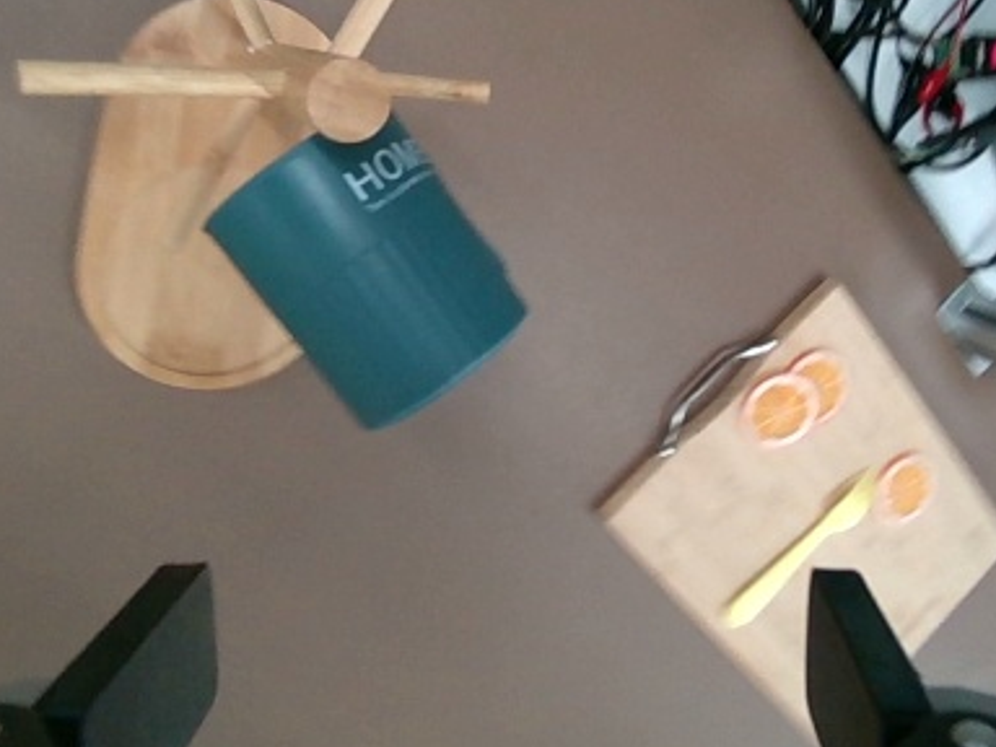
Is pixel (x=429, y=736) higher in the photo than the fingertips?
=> no
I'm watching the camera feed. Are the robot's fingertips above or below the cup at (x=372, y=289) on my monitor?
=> below
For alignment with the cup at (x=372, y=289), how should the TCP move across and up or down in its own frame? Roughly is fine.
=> 6 cm to the left, then 3 cm up
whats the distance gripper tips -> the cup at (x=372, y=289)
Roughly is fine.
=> 19 cm
